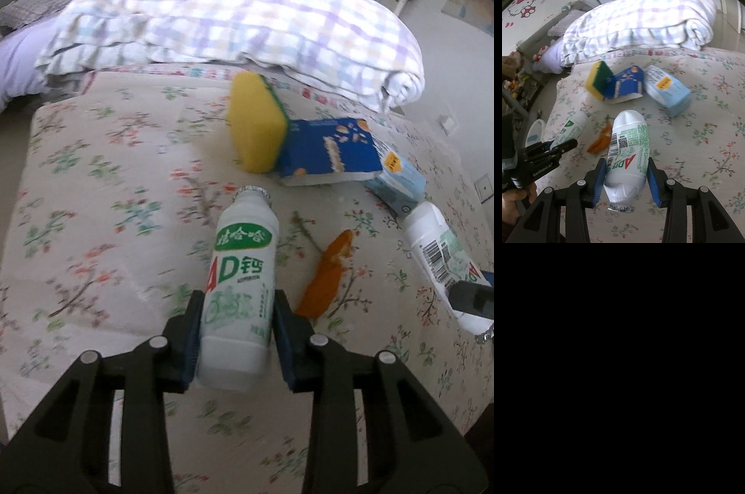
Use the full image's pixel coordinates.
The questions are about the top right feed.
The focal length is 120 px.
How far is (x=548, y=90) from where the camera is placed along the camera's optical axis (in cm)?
125.1

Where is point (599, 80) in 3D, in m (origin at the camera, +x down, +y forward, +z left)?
(-0.092, 0.242, 0.054)

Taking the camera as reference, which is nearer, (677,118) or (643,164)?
(643,164)

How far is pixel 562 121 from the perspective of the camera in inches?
12.20

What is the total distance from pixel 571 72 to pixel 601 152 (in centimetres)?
36.6

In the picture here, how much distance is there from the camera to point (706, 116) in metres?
0.164

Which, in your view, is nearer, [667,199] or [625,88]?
[667,199]

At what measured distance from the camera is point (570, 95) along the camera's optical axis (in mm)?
347

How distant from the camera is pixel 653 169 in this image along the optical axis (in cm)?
9.0

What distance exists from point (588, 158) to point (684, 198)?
0.205m

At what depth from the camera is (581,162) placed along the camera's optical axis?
224 mm

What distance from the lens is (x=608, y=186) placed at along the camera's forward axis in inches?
3.61

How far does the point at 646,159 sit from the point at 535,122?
1.727 feet

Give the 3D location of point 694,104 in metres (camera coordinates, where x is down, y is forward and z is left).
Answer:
(-0.033, 0.180, -0.130)

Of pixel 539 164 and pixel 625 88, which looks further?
pixel 625 88

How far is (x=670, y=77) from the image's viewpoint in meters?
0.179

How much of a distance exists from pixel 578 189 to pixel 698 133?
0.184m

